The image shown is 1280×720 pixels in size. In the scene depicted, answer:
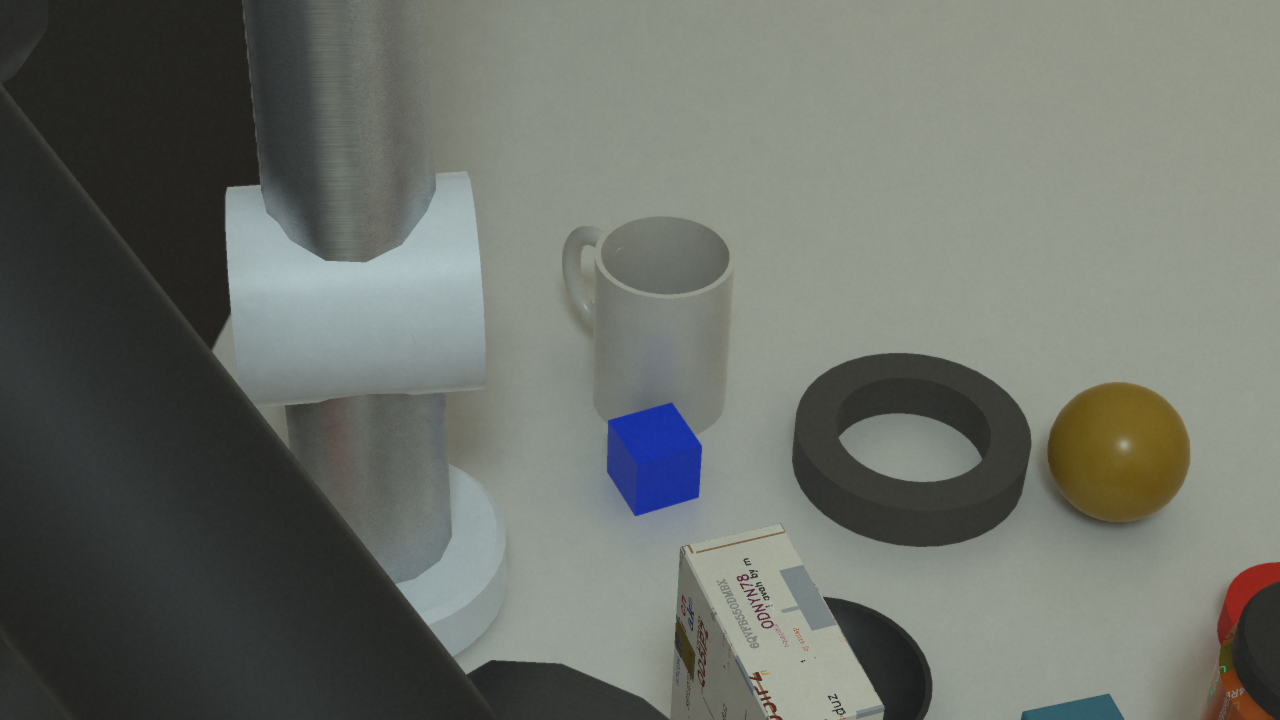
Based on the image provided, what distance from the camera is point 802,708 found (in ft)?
2.163

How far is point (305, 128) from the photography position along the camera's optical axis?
2.485ft

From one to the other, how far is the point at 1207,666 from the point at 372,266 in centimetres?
41.9

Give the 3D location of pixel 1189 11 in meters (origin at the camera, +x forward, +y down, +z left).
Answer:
(1.360, -0.232, -0.366)

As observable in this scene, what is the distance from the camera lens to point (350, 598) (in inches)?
16.03

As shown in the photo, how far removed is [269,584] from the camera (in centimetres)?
39.7

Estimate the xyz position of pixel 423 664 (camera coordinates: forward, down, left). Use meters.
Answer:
(0.414, 0.062, 0.044)

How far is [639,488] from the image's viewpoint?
38.10 inches

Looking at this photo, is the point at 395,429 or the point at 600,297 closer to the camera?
the point at 395,429

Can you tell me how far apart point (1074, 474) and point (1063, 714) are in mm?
163

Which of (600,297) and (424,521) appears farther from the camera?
(600,297)

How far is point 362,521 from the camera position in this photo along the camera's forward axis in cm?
86.5

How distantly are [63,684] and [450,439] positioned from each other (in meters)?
0.618

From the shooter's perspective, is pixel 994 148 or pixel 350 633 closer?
pixel 350 633

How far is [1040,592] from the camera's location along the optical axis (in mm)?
948

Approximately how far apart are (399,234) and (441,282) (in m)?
0.024

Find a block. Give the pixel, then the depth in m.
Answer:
[654, 459], 0.960 m

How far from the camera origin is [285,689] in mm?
394
